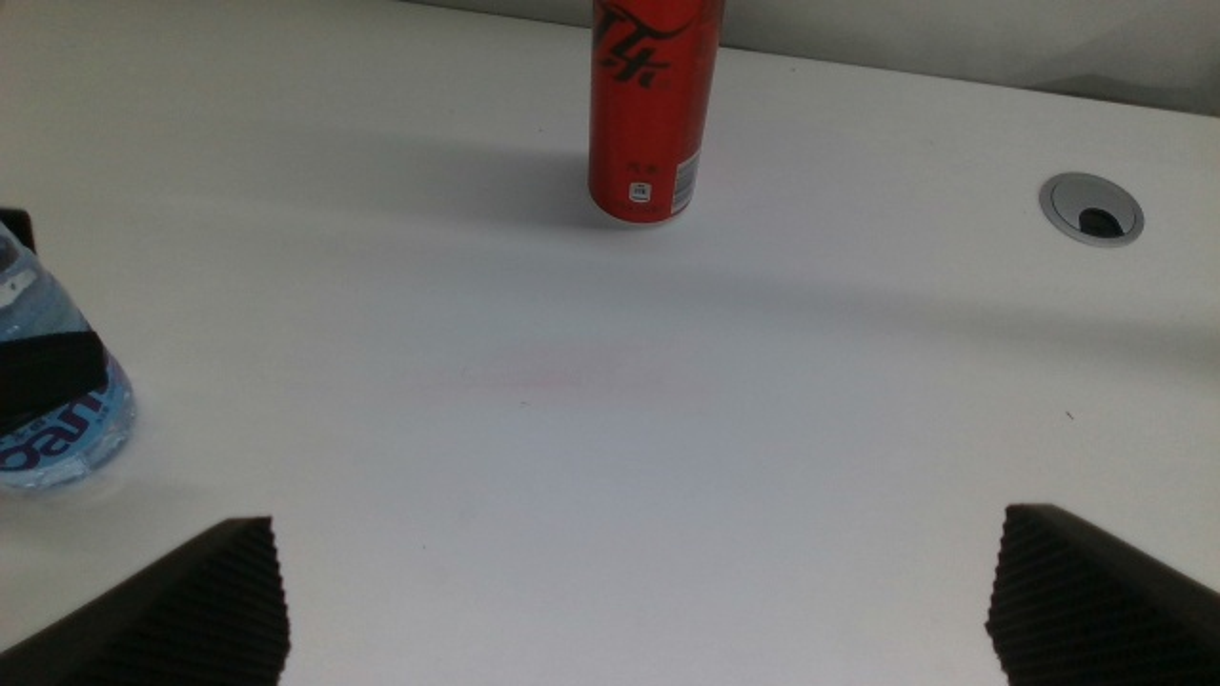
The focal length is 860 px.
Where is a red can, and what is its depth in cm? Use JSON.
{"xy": [654, 35], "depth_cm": 35.4}
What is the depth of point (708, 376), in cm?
40.7
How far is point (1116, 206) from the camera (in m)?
0.488
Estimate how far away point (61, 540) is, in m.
0.343
